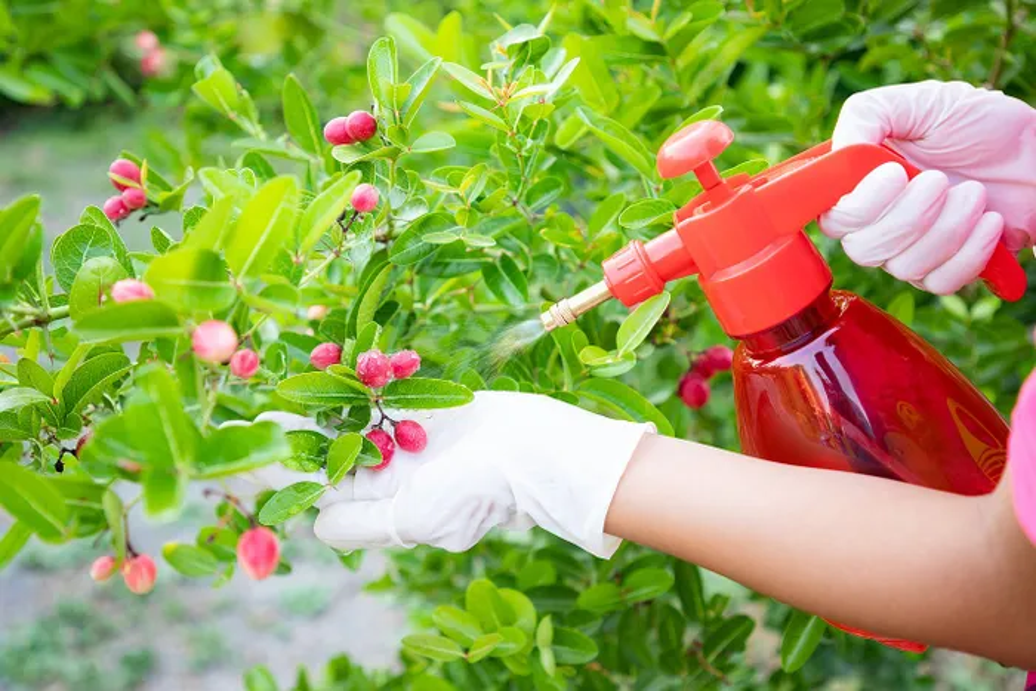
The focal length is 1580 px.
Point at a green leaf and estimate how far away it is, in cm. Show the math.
Position in the image: (129, 323)
Opposite edges: (73, 327), (178, 318)
Size in pixels = sqrt((178 - 73)^2 + (327 - 318)^2) = 105 px
True size ≈ 4.4 cm
Distance from the camera = focal length * true size / size in pixels = 1580 * 4.4 / 105 = 66.2 cm
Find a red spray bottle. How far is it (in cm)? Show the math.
Position in the image: (810, 326)
Opposite edges: (659, 153), (974, 490)
Size in pixels = sqrt((974 - 659)^2 + (490 - 153)^2) = 461 px
True size ≈ 22.9 cm
Distance from the camera = focal length * true size / size in pixels = 1580 * 22.9 / 461 = 78.5 cm
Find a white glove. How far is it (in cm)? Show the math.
Position in the image: (481, 477)
Opposite edges: (253, 480), (653, 429)
Size in pixels = sqrt((653 - 253)^2 + (480 - 429)^2) = 403 px
True size ≈ 20.4 cm
Distance from the camera = focal length * true size / size in pixels = 1580 * 20.4 / 403 = 80.0 cm
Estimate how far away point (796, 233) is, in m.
0.780
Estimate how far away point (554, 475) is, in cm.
78.9
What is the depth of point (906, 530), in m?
0.710
